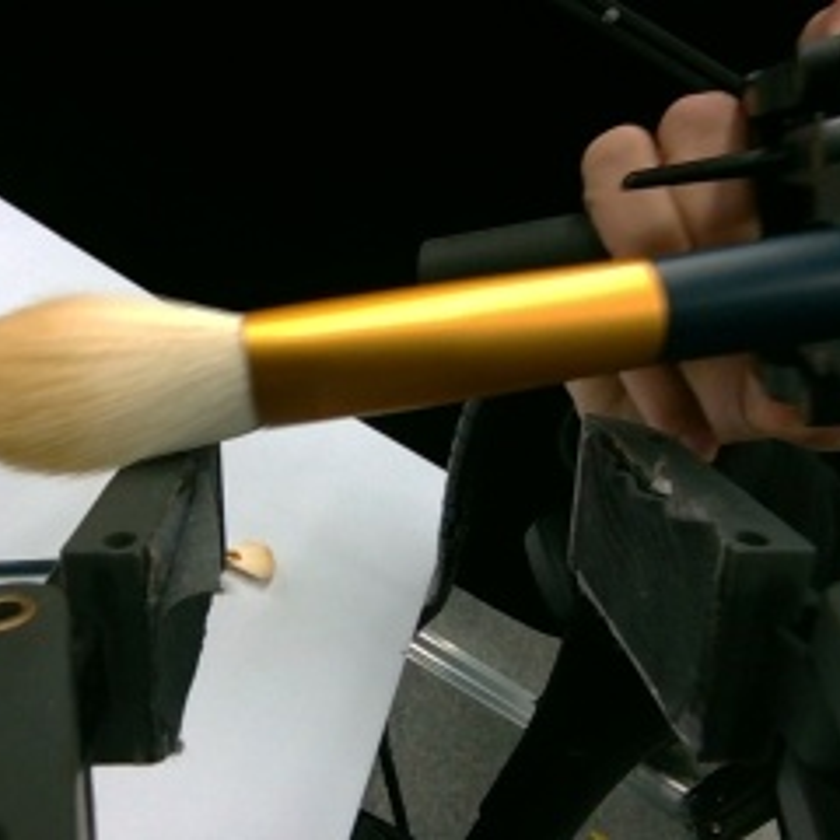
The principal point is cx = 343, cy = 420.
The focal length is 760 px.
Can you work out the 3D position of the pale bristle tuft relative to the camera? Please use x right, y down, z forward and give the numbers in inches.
-1.1, -0.2, 3.4
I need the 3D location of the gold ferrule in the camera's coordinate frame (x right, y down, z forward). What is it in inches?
0.4, -0.4, 3.4
